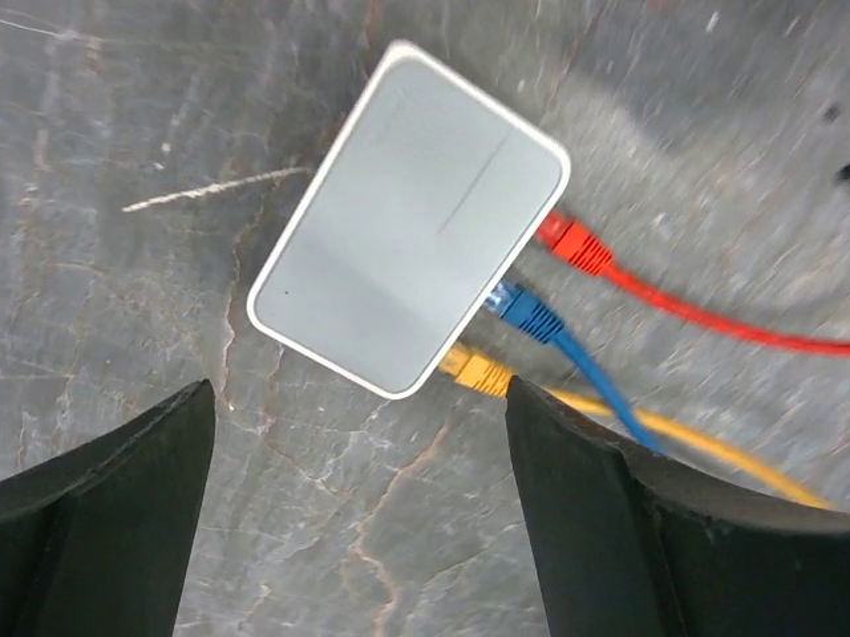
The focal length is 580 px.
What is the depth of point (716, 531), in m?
0.06
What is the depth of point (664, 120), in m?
0.20
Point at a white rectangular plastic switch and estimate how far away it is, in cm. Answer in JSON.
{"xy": [440, 179], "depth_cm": 18.0}
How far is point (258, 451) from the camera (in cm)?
24.5
